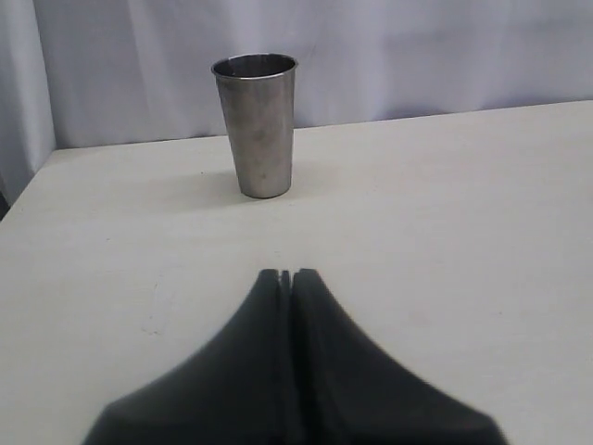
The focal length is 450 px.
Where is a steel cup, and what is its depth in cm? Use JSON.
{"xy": [258, 125], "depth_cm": 46.1}
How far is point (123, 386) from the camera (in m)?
0.318
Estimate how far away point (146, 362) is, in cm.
33.4
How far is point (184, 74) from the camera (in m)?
0.624
